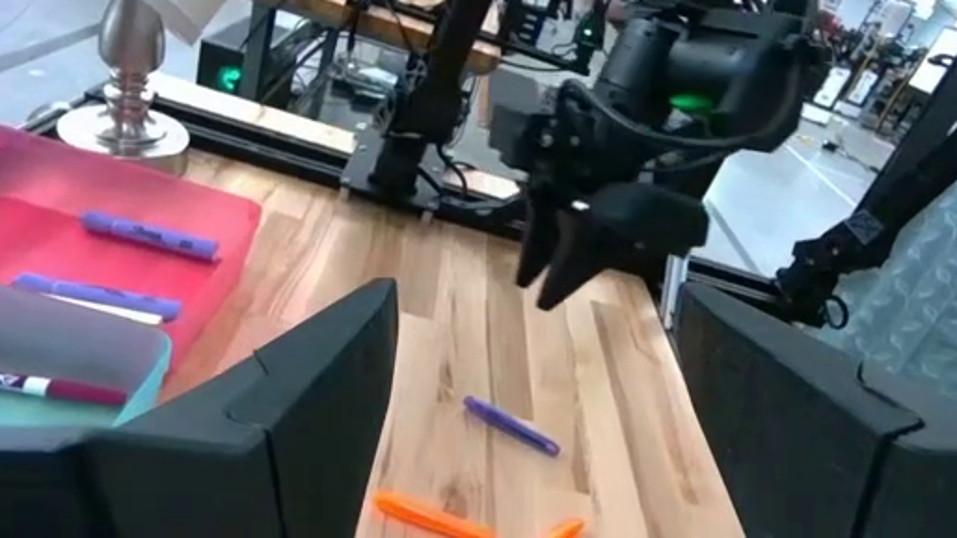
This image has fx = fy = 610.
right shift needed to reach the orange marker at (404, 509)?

No.

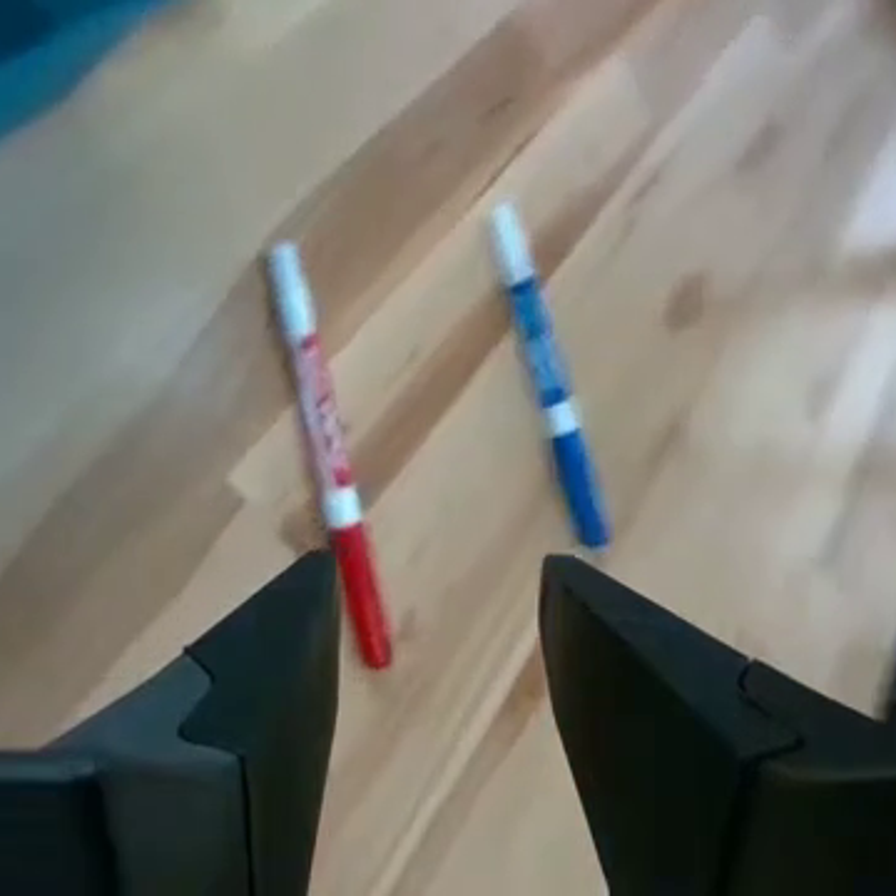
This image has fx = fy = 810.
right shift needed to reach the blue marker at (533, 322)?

Yes.

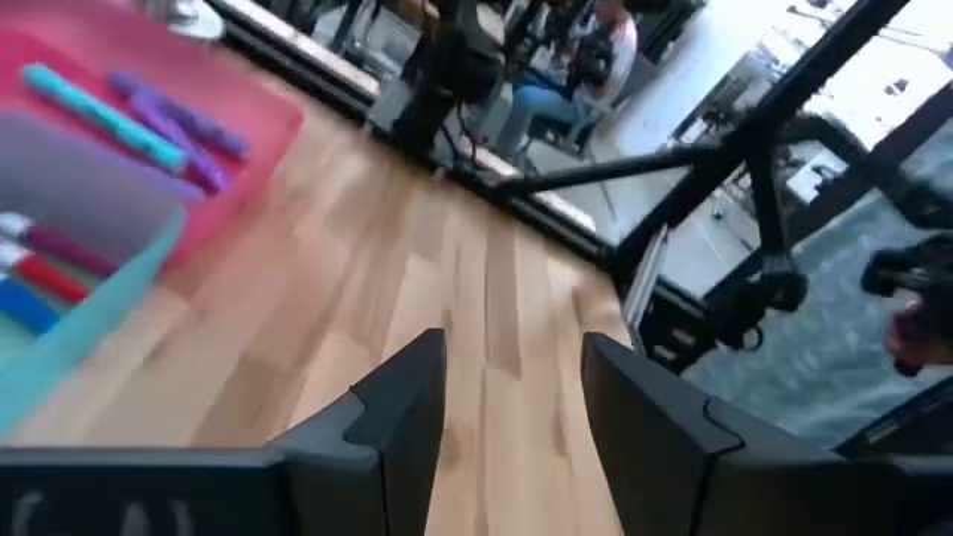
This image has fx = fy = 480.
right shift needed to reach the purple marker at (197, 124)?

No.

